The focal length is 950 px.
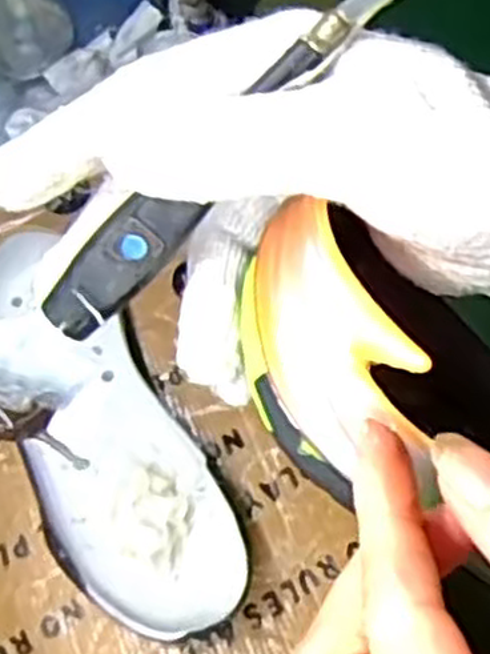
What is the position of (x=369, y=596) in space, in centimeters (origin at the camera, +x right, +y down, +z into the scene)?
(2.4, 5.2, 18.9)

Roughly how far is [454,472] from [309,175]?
0.081m

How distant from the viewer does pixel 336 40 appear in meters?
0.238

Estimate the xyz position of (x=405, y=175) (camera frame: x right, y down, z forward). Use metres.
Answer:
(0.040, -0.038, 0.232)

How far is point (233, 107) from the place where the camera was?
0.233 meters

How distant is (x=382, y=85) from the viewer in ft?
0.755

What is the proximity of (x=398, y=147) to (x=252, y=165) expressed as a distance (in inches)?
1.43

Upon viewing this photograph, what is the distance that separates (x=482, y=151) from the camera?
9.03 inches

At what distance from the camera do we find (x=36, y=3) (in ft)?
2.291

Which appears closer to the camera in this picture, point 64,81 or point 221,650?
point 221,650

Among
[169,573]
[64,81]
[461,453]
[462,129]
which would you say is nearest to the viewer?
[461,453]

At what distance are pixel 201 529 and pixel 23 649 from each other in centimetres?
12.1

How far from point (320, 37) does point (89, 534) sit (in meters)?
0.386

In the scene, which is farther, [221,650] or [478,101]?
[221,650]

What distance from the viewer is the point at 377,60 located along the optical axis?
23.6 centimetres

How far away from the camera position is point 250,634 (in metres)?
0.543

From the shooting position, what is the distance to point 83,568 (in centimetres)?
54.7

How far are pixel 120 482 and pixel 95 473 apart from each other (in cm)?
1.9

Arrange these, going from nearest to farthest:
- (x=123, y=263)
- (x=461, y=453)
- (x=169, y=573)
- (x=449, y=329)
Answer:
(x=461, y=453) < (x=123, y=263) < (x=449, y=329) < (x=169, y=573)

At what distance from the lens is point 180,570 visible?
0.535 meters

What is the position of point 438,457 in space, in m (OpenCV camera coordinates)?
(0.041, 0.027, 0.202)

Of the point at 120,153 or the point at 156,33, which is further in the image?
the point at 156,33

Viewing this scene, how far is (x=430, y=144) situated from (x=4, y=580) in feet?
1.418
